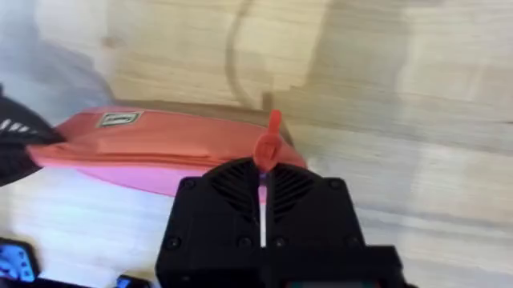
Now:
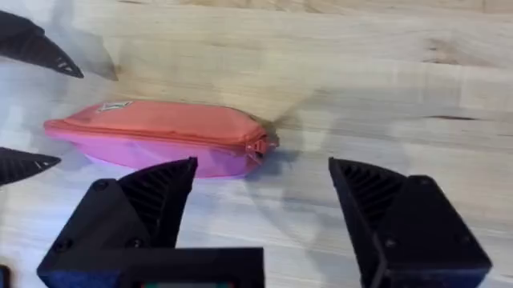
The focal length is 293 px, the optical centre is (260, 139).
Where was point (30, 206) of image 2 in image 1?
[35, 190]
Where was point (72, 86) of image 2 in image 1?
[52, 61]
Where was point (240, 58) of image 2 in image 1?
[274, 35]
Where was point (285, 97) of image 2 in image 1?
[330, 89]
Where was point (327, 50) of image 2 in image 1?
[394, 29]
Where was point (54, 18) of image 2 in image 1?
out of view
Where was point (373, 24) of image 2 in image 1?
out of view
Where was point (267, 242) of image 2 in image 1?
hidden
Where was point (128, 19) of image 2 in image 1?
out of view
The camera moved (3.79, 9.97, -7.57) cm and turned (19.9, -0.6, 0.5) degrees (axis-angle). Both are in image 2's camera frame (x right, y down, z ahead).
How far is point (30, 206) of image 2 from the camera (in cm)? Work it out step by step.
In image 1: (35, 190)
Lens distortion: small
Without the rotation = (35, 190) rotated by (-19.9, 0.6, -0.5) degrees = (11, 308)
Parallax in y = 308 - 206 = 102 px
Pixels from centre = 308 - 139 = 169 px
Depth = (focal length * move down - pixels from centre * move ahead) / parallax = (293 * 9.97 - 169 * (-7.57)) / 102 = (2921.21 - (-1279.33)) / 102 = 4200.54 / 102 = 41.2 cm
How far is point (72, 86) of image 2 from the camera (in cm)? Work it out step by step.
In image 1: (52, 61)
Lens distortion: small
Without the rotation = (52, 61) rotated by (-19.9, 0.6, -0.5) degrees = (62, 167)
Parallax in y = 167 - 86 = 81 px
Pixels from centre = 167 - 139 = 28 px
Depth = (focal length * move down - pixels from centre * move ahead) / parallax = (293 * 9.97 - 28 * (-7.57)) / 81 = (2921.21 - (-211.96)) / 81 = 3133.17 / 81 = 38.7 cm
